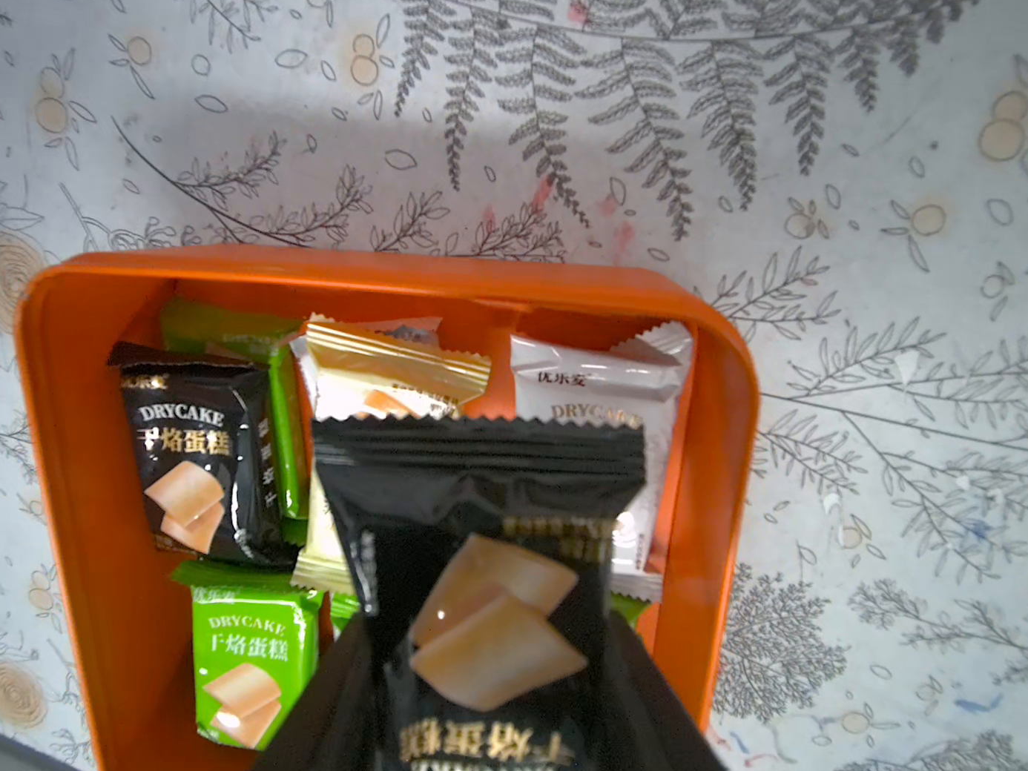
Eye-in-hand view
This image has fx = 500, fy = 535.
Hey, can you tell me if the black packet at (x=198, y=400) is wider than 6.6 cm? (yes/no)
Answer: no
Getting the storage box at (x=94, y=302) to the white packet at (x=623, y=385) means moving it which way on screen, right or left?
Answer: right
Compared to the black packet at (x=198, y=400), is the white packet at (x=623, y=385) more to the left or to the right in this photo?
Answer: right
